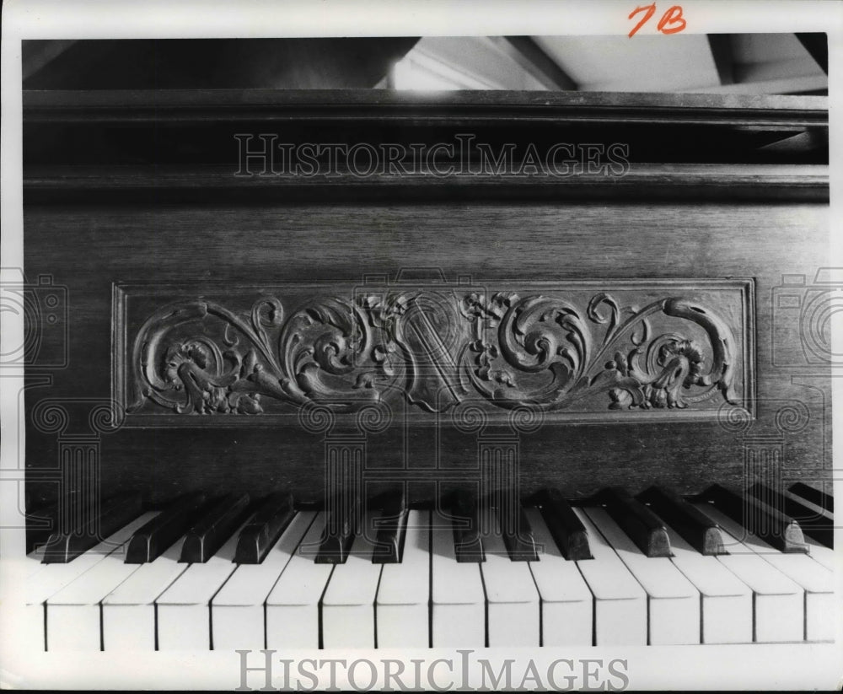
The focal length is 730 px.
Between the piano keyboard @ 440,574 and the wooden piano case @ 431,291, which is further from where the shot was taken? The wooden piano case.
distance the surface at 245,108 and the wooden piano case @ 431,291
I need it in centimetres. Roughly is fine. 14 centimetres.
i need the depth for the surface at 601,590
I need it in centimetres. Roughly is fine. 33 centimetres.
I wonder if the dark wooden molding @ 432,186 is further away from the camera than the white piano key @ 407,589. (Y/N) Y.
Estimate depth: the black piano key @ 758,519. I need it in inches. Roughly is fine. 15 inches.
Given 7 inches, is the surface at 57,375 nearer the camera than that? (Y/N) N.
